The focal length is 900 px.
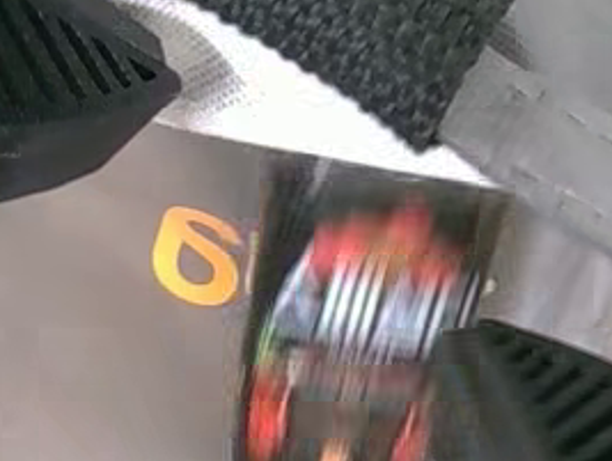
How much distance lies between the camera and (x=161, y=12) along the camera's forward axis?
0.120 metres

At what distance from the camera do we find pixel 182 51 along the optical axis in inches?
4.91

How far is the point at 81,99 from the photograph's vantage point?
0.112m

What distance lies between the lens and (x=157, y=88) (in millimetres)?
120

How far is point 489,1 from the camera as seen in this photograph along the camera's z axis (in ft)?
0.348

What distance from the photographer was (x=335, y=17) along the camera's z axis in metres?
0.106

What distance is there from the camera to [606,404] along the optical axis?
0.310 feet
